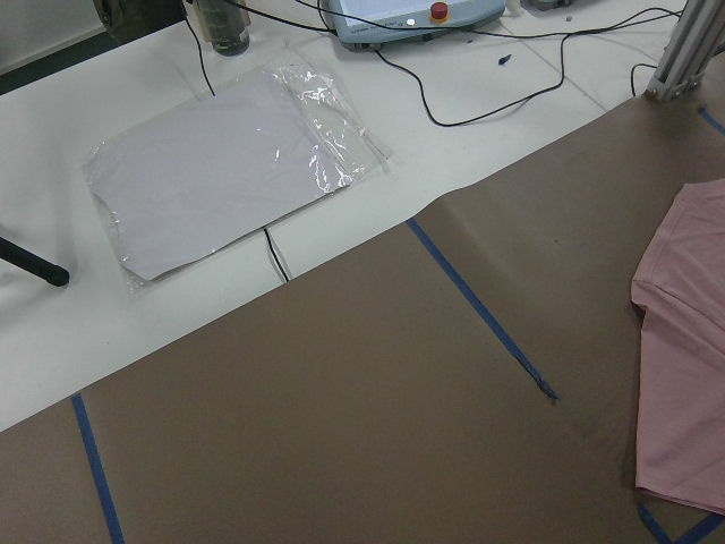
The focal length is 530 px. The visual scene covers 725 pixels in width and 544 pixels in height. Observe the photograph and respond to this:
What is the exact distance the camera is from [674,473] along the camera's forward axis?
0.458 metres

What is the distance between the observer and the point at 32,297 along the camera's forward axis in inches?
28.39

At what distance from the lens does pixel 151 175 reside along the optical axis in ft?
2.654

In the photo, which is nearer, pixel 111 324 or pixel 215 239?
pixel 111 324

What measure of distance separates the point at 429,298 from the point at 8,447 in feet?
1.470

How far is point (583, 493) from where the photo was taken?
45.7 cm

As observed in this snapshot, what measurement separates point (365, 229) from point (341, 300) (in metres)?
0.198

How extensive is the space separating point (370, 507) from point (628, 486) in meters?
0.225

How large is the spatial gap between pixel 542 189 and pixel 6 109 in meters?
0.912

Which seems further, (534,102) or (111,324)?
(534,102)

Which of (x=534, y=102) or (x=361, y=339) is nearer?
(x=361, y=339)

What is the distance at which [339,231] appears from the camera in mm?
743

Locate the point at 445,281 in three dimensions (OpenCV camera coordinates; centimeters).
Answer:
(8.9, 0.7, 57.0)

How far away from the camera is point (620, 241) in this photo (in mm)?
580

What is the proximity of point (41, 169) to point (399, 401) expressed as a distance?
0.706 metres

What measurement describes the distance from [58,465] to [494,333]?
17.54 inches

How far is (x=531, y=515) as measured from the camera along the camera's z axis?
1.481ft

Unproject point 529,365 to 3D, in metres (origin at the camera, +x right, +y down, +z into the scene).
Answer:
(0.163, 0.089, 0.517)

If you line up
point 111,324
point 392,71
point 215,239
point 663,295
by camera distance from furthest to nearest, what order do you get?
point 392,71, point 215,239, point 111,324, point 663,295

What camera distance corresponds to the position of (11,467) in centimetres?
50.7

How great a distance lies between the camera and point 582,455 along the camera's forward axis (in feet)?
1.550

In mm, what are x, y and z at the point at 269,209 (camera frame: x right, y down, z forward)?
(-137, -96, 767)

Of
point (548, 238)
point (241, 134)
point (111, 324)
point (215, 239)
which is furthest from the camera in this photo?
point (241, 134)
